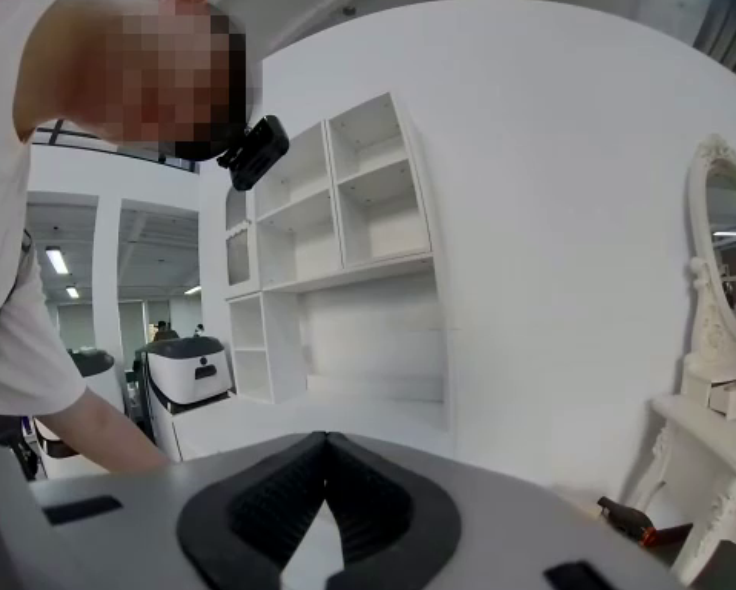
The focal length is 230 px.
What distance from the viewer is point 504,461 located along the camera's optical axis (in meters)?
0.70

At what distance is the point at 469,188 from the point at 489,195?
0.08 meters

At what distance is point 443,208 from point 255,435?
1.05 meters

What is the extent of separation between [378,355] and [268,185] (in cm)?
95.7

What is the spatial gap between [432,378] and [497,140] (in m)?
0.93

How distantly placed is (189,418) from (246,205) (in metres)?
0.99

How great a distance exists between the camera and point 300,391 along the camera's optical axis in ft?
3.34

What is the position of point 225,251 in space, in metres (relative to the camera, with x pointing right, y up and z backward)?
(-0.704, 0.236, -1.021)

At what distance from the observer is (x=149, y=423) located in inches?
39.39

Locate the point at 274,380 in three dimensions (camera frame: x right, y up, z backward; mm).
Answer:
(-397, -363, -889)

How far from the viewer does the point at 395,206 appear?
0.94 metres

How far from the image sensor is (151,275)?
3420 mm

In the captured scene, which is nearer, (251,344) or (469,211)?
(469,211)

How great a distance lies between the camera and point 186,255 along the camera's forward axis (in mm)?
3067

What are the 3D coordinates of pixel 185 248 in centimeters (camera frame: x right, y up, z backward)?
(-265.9, 77.2, -278.3)

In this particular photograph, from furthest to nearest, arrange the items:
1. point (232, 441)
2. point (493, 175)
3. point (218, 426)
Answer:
point (493, 175) > point (218, 426) > point (232, 441)

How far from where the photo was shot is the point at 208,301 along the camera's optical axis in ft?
5.63

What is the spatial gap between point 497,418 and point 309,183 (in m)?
1.33

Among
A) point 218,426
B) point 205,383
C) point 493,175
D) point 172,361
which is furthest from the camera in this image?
point 205,383

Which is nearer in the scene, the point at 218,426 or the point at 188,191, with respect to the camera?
the point at 218,426

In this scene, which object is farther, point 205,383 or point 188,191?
point 188,191

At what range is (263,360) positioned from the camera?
1137 mm

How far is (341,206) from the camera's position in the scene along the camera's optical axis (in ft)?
2.56
